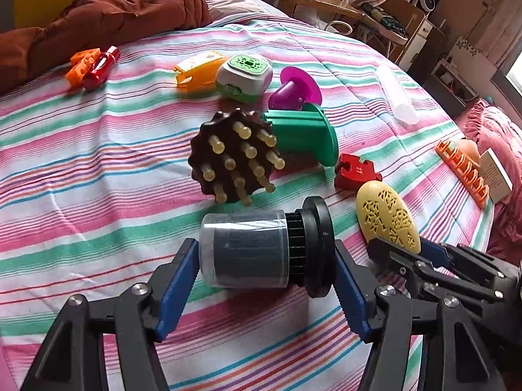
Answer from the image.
Suppose a person claims the brown studded massager is farther from the lens than the purple cup. Is that person right or wrong?
Options: right | wrong
wrong
If this image were displayed normally, would the part of the striped bed cover seen at <72, 157> show up on the left or right half?
Options: right | left
left
If a marble started at the striped bed cover seen at <72, 157> and rolled straight toward the left edge of the photo, would it cross the photo's centre line?
Options: yes | no
no
